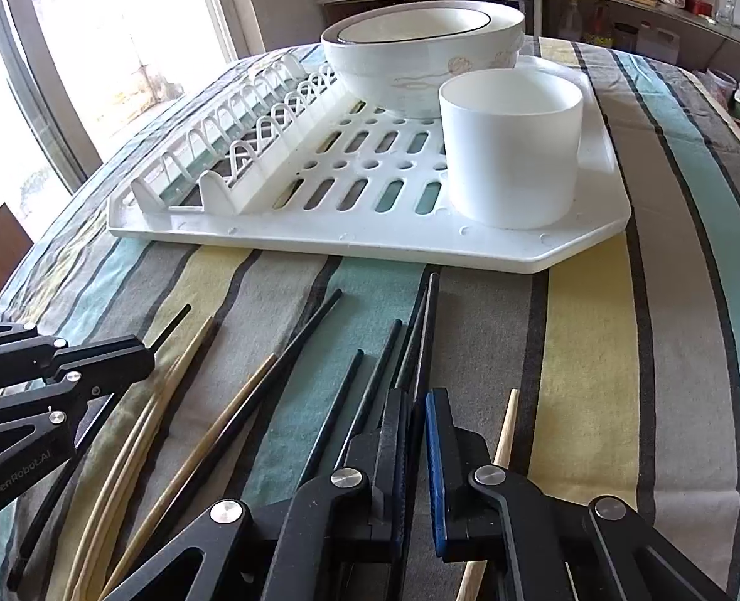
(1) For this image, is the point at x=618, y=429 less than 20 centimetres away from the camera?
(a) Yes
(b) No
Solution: a
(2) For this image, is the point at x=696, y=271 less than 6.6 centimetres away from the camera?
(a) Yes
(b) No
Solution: b
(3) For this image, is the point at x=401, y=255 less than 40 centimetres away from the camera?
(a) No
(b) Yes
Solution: b
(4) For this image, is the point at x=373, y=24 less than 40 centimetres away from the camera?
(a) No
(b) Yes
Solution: b
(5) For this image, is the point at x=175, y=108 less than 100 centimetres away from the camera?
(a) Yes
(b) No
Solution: a
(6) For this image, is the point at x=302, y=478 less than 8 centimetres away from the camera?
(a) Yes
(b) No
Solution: b
